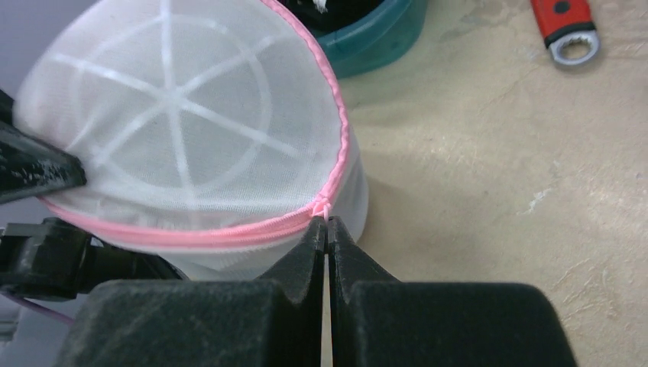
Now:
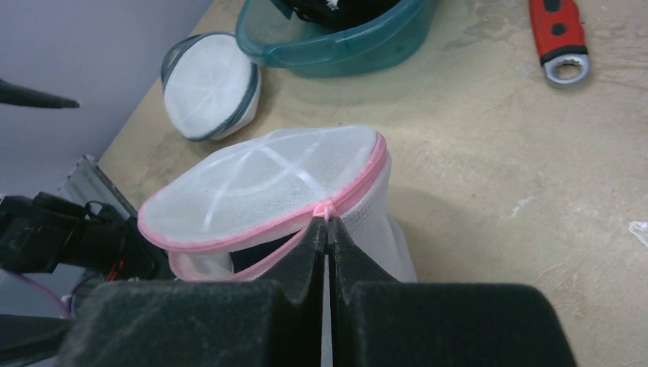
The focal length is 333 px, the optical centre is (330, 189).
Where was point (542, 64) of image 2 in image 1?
[547, 46]
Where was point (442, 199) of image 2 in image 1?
[452, 199]
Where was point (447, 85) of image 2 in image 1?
[447, 77]
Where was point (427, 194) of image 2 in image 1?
[436, 194]
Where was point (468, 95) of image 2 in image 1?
[471, 86]
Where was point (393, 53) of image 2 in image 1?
[389, 49]
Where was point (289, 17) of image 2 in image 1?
hidden
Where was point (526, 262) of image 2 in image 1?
[549, 260]
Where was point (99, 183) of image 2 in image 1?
hidden
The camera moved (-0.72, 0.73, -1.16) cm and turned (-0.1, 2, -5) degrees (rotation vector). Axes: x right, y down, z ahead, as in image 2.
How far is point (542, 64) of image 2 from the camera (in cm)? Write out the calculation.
In image 1: (547, 46)
Lens distortion: small
Corrected for the turn = (547, 46) rotated by (0.1, -2, 5) degrees = (542, 67)
Disparity in y = 67 - 64 = 3 px, too small to triangulate
Depth ≈ 28.8 cm
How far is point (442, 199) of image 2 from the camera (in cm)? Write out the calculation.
In image 1: (452, 199)
Lens distortion: small
Corrected for the turn = (452, 199) rotated by (0.1, -2, 5) degrees = (438, 208)
Disparity in y = 208 - 199 = 9 px, too small to triangulate
Depth ≈ 29.2 cm
